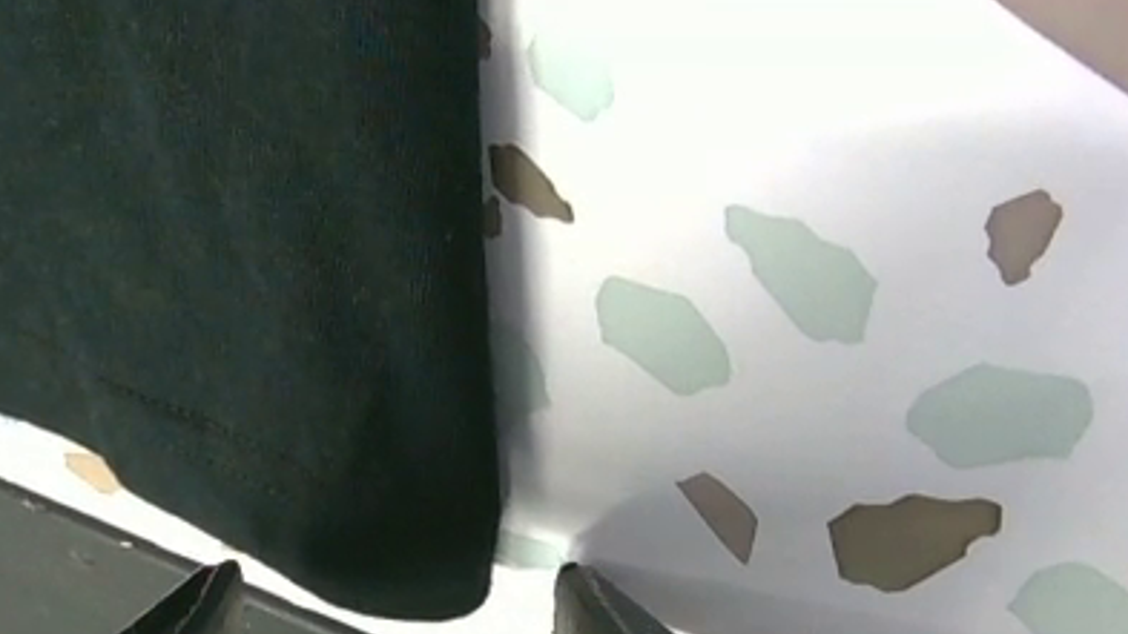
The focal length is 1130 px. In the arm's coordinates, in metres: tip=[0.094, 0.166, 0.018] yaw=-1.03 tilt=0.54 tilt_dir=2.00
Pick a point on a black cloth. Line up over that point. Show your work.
Black cloth: pixel (119, 1)
Going straight down, the gripper lands at: (407, 564)
Error right in the image ≈ -0.038 m
Error up in the image ≈ 0.067 m
Image right, in the arm's axes = (cos(yaw), sin(yaw)) = (cos(-1.03), sin(-1.03)) = (0.515, -0.857)
Image up, in the arm's axes = (-sin(yaw), cos(yaw)) = (0.857, 0.515)
Move = error right · image right + error up · image up = -0.038 · (0.515, -0.857) + 0.067 · (0.857, 0.515) = (0.038, 0.067) m
Target = tip + move = (0.094, 0.166) + (0.038, 0.067) = (0.132, 0.233) m
Length of the move = √(0.038² + 0.067²) = 0.077 m
Lined up already (within 0.02 m)? 0.077 ≥ 0.02, so no
